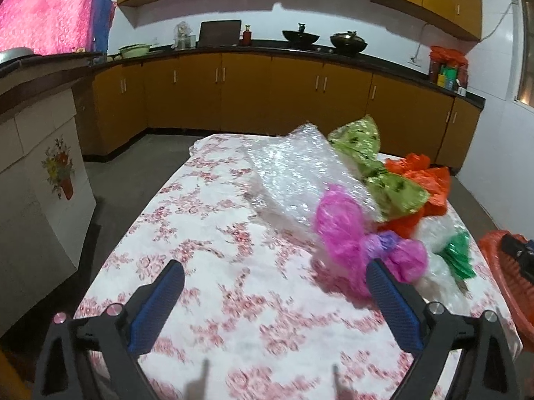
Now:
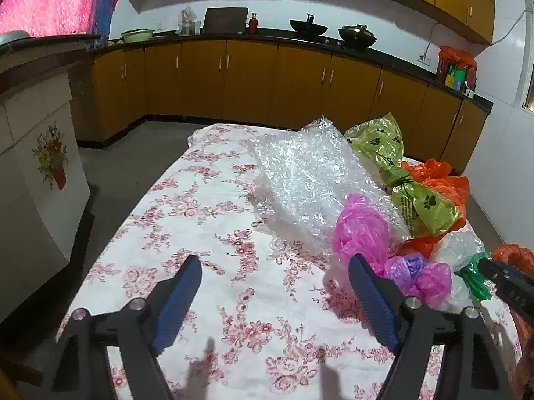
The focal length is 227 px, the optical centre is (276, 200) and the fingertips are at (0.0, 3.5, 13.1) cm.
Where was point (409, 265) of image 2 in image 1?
[382, 240]
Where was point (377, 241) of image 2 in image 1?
[352, 221]
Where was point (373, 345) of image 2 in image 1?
[357, 316]
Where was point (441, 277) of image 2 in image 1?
[415, 253]
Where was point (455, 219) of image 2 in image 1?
[425, 201]
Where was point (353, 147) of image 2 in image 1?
[334, 146]
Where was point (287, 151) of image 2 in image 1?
[276, 153]
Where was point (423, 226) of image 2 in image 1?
[395, 208]
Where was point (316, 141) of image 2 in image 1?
[301, 144]
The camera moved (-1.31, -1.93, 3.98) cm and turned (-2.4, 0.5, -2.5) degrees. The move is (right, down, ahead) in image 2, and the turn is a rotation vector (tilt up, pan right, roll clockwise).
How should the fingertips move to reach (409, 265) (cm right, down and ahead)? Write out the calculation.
Match in image 1: (382, 240)
Lens distortion: too large to triangulate
Depth by eye ≈ 15.7 cm
Right of the camera ≈ 10.9 cm
Down from the camera ≈ 5.3 cm
From the fingertips = (right, down, depth) - fingertips = (10.9, 5.3, 15.7) - (0.0, 3.5, 13.1) = (10.9, 1.8, 2.6) cm
Between the fingers? no
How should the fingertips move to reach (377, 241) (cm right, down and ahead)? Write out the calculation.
Match in image 1: (352, 221)
Lens distortion: too large to triangulate
Depth by eye ≈ 17.5 cm
Right of the camera ≈ 8.5 cm
Down from the camera ≈ 3.4 cm
From the fingertips = (right, down, depth) - fingertips = (8.5, 3.4, 17.5) - (0.0, 3.5, 13.1) = (8.5, -0.1, 4.4) cm
Between the fingers? no
